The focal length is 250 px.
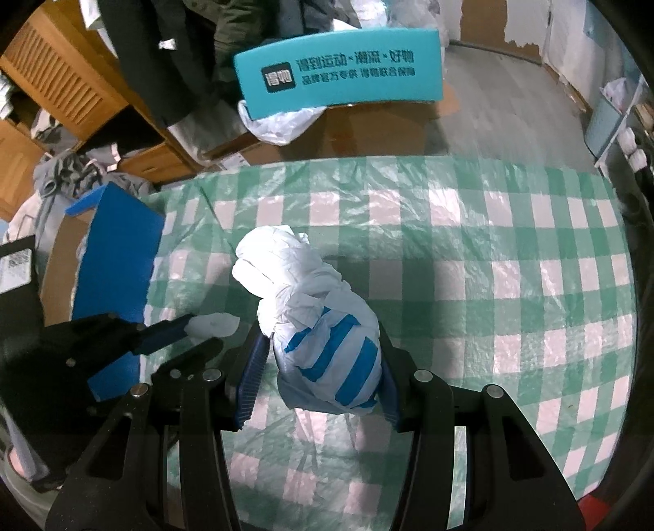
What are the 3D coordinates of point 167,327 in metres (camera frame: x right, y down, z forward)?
(-0.106, 0.045, 0.154)

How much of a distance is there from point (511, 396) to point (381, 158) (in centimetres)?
26.6

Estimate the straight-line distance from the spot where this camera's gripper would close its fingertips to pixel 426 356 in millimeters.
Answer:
123

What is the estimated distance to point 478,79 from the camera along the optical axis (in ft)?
2.34

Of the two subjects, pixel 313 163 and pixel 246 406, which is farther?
pixel 313 163

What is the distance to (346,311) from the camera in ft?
0.31

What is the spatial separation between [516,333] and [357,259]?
17.3 cm

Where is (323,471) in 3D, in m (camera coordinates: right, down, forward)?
(0.006, 0.188, 0.172)

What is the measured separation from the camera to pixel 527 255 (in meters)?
0.18

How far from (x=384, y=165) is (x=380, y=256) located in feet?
0.30

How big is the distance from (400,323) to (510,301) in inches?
4.38

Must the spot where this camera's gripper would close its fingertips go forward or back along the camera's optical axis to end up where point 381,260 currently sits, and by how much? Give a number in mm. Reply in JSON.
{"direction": "forward", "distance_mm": 98}

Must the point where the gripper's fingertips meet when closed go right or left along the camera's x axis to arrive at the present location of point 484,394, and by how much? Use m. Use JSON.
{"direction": "right", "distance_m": 0.054}

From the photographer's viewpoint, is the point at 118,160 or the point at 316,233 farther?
the point at 118,160

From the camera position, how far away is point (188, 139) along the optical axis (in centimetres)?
62.8

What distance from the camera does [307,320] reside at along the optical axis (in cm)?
8.9

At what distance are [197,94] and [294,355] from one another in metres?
0.58

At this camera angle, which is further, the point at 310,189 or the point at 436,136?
the point at 436,136

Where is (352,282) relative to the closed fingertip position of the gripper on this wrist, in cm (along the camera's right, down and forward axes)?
(3.2, -2.0, 10.0)

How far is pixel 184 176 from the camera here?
858 millimetres

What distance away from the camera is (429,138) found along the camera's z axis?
0.67m

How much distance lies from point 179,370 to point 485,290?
251 mm

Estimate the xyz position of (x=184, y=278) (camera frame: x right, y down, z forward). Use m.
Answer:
(-0.150, 0.016, 0.259)

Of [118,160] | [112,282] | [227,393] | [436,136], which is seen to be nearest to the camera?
[227,393]

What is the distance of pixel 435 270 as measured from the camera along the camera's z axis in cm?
21.1

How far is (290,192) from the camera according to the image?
0.855 ft

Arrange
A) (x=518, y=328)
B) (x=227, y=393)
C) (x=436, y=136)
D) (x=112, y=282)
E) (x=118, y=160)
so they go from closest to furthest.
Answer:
(x=227, y=393)
(x=518, y=328)
(x=112, y=282)
(x=436, y=136)
(x=118, y=160)
